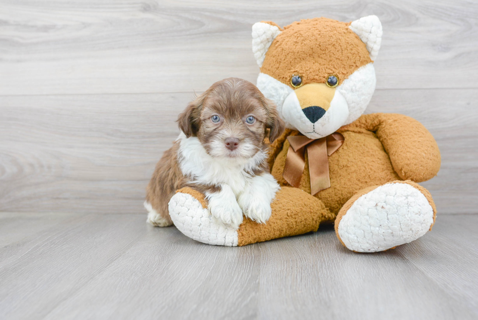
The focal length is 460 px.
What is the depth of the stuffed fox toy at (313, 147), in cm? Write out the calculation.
Opposite edges: (169, 209), (436, 209)
Physical span ≈ 33.3 cm
Span in the image = 436 − 169 = 267 px
Distance = focal length × physical span / span in the image = 460 × 33.3 / 267 = 57.4 cm
